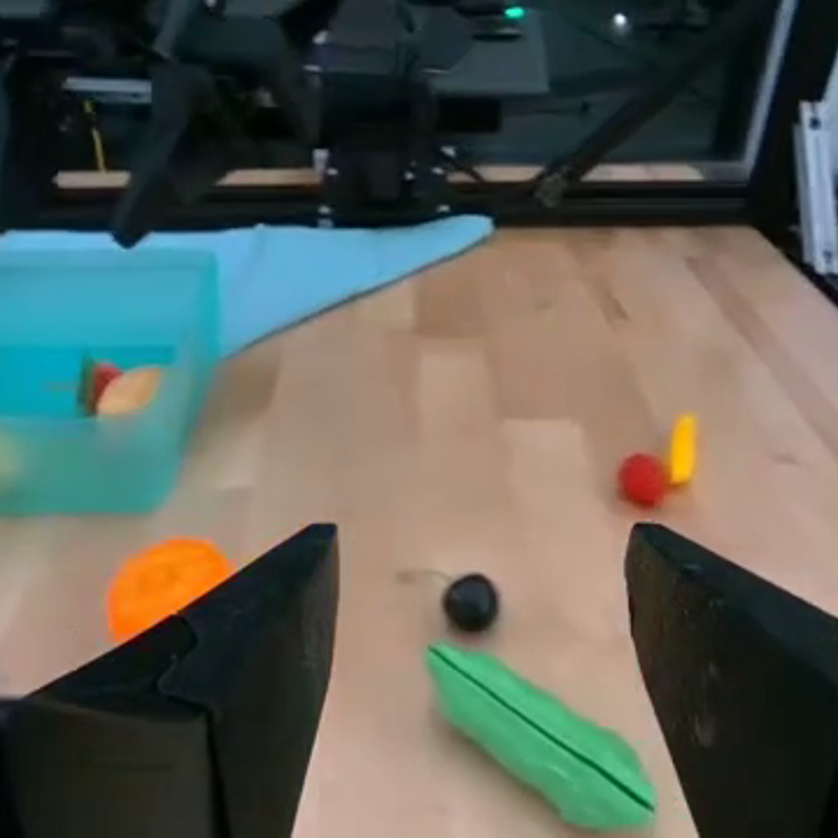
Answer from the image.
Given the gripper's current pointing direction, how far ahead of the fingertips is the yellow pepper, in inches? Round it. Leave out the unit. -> 11
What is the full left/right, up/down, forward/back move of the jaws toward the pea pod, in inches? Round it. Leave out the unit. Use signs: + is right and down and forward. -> [+1, +5, +4]
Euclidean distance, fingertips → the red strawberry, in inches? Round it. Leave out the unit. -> 12
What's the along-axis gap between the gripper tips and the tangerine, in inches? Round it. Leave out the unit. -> 6
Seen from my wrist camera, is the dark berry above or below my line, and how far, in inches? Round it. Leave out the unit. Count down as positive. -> +5
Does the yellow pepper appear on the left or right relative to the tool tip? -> right
